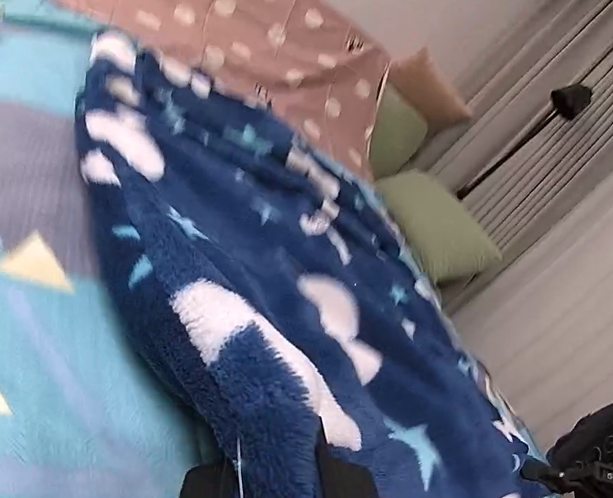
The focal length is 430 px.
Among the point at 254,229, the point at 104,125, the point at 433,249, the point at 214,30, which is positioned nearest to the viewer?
the point at 104,125

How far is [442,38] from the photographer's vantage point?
1722 millimetres

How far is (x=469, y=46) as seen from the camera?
1.791 m

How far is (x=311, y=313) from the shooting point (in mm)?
240

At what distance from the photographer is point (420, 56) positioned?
156.1cm

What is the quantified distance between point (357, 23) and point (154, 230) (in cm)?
165.9

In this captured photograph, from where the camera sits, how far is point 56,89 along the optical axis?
0.289m

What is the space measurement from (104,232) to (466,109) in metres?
1.887

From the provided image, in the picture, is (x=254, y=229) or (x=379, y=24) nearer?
(x=254, y=229)

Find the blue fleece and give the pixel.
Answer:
[286, 303]

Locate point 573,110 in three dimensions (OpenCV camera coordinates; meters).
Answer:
(0.941, -0.535, 1.263)

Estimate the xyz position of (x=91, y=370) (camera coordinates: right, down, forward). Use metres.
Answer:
(-0.077, 0.041, 0.134)

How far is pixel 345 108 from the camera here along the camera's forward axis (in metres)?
1.463

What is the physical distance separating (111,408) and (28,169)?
14.6 centimetres

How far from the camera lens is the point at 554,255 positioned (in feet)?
4.453

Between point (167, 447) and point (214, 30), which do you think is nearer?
point (167, 447)

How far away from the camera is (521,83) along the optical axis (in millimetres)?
1645
